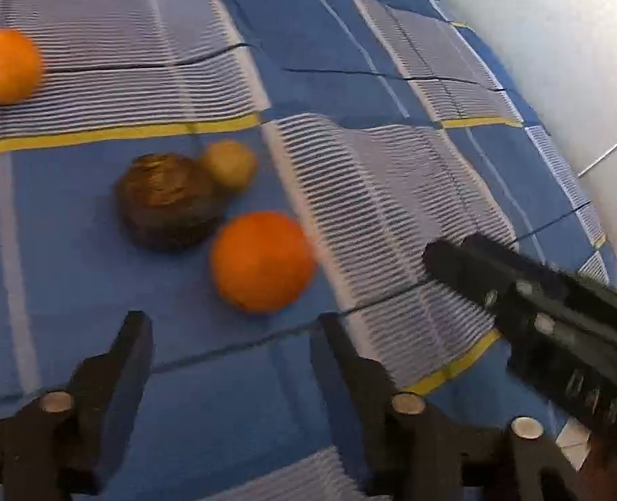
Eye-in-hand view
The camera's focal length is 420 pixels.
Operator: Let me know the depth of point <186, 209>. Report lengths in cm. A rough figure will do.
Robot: 15cm.
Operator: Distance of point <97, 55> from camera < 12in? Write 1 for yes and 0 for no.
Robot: 1
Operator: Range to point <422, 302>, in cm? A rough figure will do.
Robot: 20cm.
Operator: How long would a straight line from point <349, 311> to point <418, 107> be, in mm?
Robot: 191mm.
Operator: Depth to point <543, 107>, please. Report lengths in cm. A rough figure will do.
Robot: 49cm.
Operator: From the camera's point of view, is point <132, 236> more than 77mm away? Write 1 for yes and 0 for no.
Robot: 1
